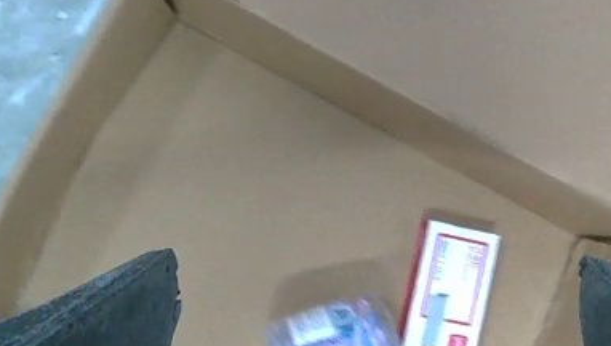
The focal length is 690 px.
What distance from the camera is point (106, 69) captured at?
0.312 m

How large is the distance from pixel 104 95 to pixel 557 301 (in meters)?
0.247

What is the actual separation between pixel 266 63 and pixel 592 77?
0.157 metres

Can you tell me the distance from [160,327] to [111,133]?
218 mm

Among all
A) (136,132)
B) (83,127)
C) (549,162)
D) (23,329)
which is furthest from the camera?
(136,132)

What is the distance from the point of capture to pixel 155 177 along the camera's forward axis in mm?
347

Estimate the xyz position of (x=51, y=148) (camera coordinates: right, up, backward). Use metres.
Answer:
(-0.102, 0.010, -0.301)

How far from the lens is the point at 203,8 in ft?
1.045

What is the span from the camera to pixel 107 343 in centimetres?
11.9

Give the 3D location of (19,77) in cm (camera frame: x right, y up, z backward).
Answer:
(-13.2, 4.4, -34.6)

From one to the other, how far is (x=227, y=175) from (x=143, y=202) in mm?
42

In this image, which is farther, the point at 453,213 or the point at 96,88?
the point at 453,213

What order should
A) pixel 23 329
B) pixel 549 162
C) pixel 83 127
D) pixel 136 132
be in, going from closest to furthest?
pixel 23 329
pixel 549 162
pixel 83 127
pixel 136 132

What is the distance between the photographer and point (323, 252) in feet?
1.150

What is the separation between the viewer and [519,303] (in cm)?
35.5

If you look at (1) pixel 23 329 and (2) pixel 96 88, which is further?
(2) pixel 96 88

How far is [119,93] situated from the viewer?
0.340 meters

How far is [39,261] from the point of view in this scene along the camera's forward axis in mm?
343

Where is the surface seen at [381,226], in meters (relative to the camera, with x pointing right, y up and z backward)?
(0.040, -0.027, -0.353)

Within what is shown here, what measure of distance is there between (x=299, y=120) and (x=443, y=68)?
83 millimetres

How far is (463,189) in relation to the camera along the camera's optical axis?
14.00 inches

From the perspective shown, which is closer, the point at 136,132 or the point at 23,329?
the point at 23,329

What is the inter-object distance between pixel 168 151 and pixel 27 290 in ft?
0.299
